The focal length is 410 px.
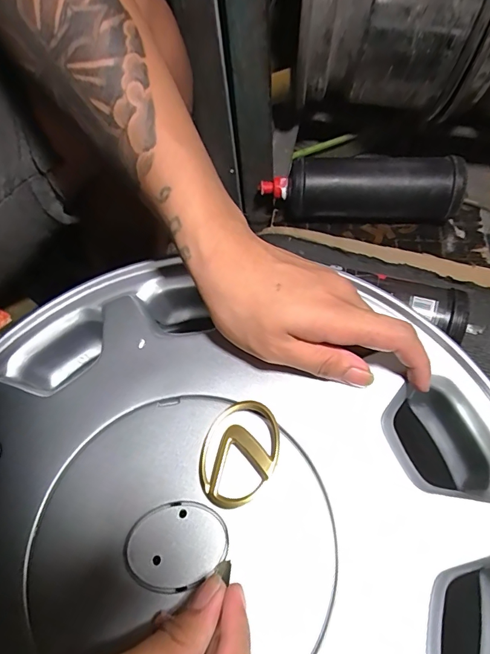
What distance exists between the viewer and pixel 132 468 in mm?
252

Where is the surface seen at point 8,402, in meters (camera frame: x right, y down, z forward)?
(-0.171, 0.056, 0.301)

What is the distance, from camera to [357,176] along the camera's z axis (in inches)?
22.15

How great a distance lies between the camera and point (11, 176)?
1.186ft

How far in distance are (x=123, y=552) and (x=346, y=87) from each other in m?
0.729

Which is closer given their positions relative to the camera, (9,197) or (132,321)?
(132,321)

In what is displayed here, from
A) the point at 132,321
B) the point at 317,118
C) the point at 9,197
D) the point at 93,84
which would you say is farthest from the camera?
the point at 317,118

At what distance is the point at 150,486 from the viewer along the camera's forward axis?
24.4cm

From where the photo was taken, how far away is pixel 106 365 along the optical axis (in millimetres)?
300

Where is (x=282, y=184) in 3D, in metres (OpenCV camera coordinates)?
(0.053, -0.200, 0.591)

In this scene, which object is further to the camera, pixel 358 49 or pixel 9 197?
pixel 358 49

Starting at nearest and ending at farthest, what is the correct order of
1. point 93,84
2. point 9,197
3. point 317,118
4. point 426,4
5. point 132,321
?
point 93,84 < point 132,321 < point 9,197 < point 426,4 < point 317,118

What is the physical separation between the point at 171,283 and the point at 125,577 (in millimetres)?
211

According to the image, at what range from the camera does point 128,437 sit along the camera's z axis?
26.4cm

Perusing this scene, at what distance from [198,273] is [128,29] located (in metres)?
0.144

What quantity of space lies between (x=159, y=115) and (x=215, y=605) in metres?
0.264

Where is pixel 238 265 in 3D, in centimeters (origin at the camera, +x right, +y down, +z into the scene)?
(-0.3, -3.7, 25.1)

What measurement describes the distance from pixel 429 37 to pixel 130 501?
25.44 inches

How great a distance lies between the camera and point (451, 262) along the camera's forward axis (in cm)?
55.0

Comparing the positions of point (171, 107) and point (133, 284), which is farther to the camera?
point (133, 284)

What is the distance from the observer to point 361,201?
580 millimetres

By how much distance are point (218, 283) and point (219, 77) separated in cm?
34.7

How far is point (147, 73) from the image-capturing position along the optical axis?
0.252 m
